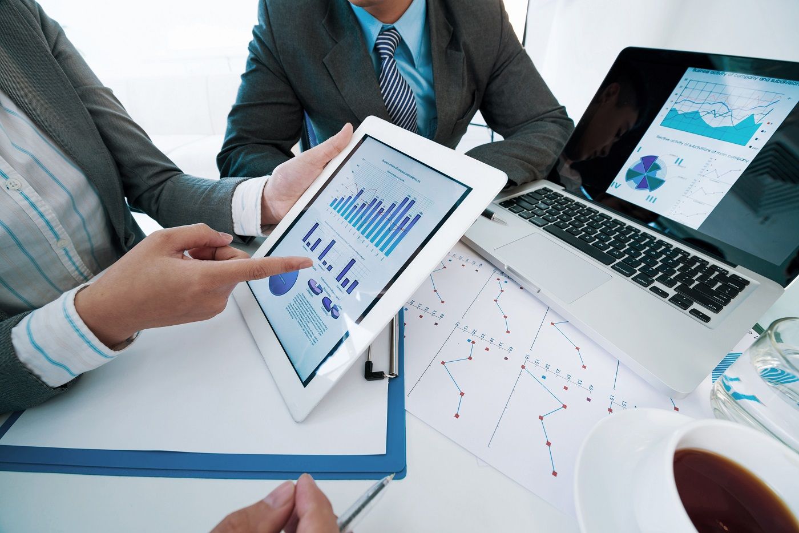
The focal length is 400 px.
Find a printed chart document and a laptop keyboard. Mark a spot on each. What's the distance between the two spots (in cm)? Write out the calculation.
Printed chart document: at (515, 375), depth: about 32.0 cm
Laptop keyboard: at (633, 251), depth: about 41.3 cm
Offset in the image plane: about 17.9 cm
Depth offset = 41.3 - 32.0 = 9.3 cm
Distance = sqrt(offset in the image plane^2 + depth offset^2) = sqrt(17.9^2 + 9.3^2) = 20.2 cm
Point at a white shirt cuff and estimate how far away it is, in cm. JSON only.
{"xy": [59, 343], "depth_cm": 29.1}
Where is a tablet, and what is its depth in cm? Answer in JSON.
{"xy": [358, 253], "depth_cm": 32.3}
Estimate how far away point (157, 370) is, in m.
0.329
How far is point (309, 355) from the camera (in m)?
0.308
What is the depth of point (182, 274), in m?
0.301
